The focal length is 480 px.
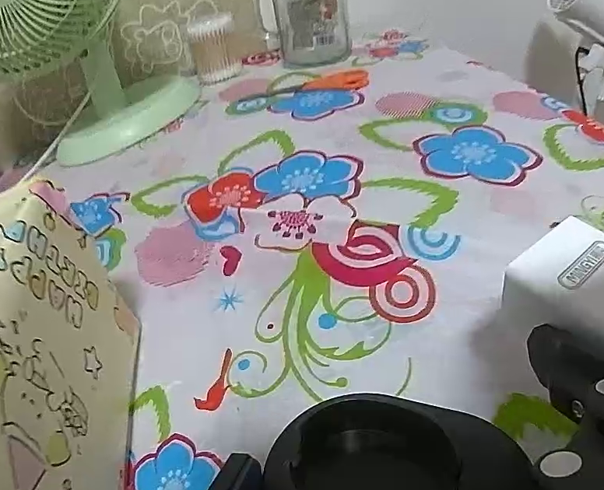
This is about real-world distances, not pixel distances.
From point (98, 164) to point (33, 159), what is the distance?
16.8 cm

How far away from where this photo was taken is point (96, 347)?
181mm

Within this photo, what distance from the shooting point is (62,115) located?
566mm

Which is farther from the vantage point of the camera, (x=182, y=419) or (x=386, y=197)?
(x=386, y=197)

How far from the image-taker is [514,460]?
0.098 meters

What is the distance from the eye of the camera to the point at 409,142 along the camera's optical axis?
327 mm

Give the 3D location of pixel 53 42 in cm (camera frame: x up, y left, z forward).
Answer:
(18.3, 22.1, 35.1)

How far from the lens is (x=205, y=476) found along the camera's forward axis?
0.165m

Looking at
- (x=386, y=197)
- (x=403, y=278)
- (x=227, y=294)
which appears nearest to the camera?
(x=403, y=278)

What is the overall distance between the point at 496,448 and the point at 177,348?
0.527 ft

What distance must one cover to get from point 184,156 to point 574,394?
356mm

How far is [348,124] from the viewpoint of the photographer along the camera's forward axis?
0.369 m

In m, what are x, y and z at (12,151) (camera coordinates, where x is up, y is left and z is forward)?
(0.143, 0.395, 0.558)

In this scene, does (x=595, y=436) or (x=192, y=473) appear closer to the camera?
(x=595, y=436)

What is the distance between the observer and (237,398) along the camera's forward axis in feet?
0.625

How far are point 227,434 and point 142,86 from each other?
470mm

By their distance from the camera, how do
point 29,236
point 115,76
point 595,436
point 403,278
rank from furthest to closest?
1. point 115,76
2. point 403,278
3. point 29,236
4. point 595,436

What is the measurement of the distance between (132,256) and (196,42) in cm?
33.0

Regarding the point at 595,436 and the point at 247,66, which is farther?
the point at 247,66

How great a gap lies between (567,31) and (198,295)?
2.710ft

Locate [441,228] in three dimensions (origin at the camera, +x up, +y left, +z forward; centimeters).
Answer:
(1.0, -7.3, 24.6)

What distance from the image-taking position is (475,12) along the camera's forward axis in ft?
2.190

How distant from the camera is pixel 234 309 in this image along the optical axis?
23.2 cm
